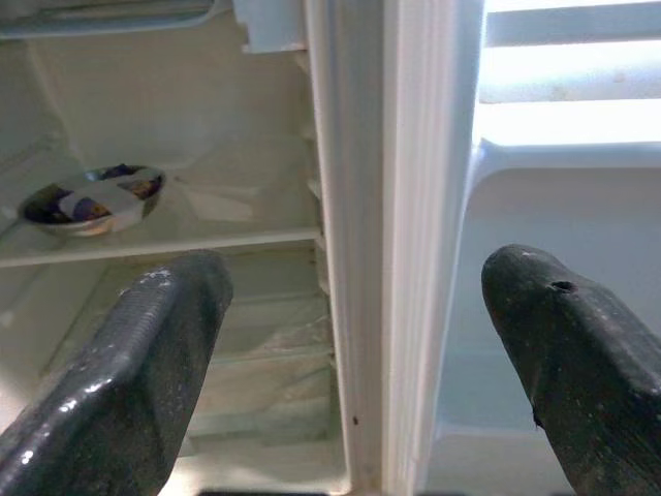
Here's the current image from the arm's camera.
Estimate the distance between the camera and the bowl @ 93,199.
about 470mm
Estimate how far from the lens the spot at 416,50 is.
about 154mm
How far away does the spot at 12,330 sit from the point where this was shot?
about 508mm
